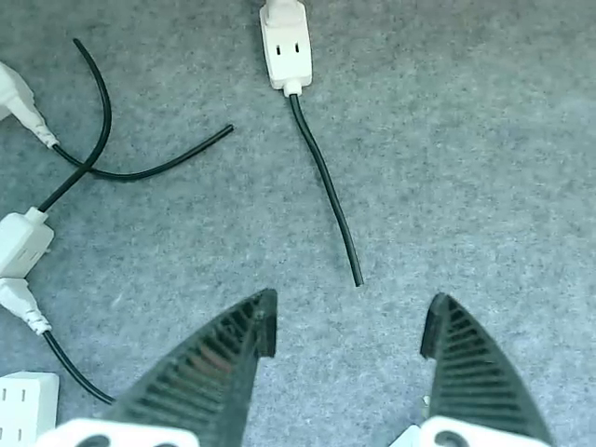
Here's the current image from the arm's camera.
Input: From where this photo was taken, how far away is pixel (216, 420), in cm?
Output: 8.2 cm.
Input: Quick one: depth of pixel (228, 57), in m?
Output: 0.296 m.
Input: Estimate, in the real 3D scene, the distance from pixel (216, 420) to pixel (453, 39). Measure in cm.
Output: 29.9 cm.
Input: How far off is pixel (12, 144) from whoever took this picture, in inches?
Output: 11.3 in.
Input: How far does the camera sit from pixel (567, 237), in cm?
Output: 28.1 cm.
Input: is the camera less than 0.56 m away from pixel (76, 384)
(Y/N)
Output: Y.
